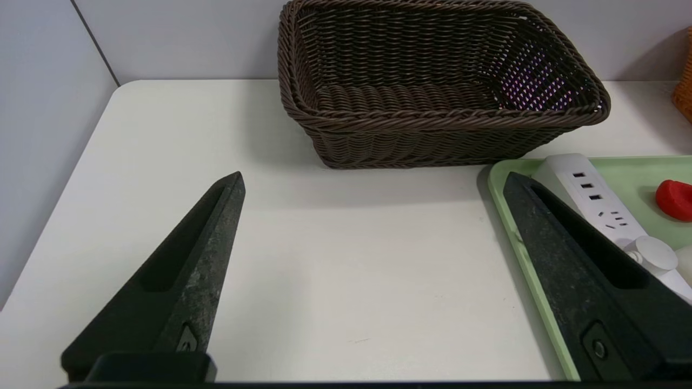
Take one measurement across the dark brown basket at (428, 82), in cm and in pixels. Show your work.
Physical span ≈ 29.6 cm
Edges: (280, 84), (601, 84)
Span in pixels = 601 - 280 = 321 px
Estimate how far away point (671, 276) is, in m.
0.277
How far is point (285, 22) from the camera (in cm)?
35.0
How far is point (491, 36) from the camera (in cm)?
42.5
